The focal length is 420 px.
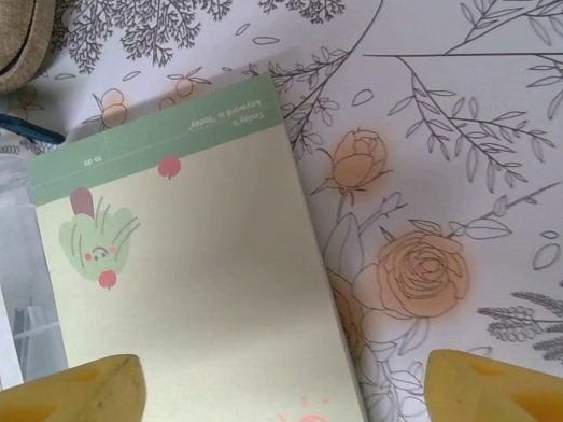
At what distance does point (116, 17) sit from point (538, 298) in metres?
0.172

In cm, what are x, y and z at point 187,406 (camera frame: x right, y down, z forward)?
(-2.9, 6.1, 12.9)

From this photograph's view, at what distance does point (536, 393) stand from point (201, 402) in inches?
3.67

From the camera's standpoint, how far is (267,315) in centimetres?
12.4

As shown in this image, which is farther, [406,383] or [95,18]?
[95,18]

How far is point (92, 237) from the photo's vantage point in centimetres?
13.9

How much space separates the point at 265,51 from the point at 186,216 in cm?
6.1

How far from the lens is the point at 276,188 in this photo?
0.410 ft

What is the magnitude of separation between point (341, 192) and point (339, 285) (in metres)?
0.030

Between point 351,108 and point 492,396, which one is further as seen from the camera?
point 351,108

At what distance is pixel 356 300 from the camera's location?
13.1 centimetres

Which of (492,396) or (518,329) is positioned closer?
(492,396)

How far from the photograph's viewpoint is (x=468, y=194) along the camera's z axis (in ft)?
0.403

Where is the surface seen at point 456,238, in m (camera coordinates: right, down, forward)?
(0.052, 0.008, 0.124)

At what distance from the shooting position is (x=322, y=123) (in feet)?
0.444

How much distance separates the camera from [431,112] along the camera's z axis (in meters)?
0.126

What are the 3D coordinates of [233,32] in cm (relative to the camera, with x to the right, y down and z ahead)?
(-1.7, -6.2, 14.5)

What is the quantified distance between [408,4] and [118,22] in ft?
0.345

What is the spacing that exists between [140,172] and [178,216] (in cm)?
2.0

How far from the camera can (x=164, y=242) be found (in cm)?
13.3

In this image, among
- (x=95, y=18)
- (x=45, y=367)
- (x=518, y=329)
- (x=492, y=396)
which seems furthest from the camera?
(x=95, y=18)

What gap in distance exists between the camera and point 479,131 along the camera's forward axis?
4.82 inches

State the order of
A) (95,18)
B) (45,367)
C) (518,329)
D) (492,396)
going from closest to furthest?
(492,396) < (518,329) < (45,367) < (95,18)
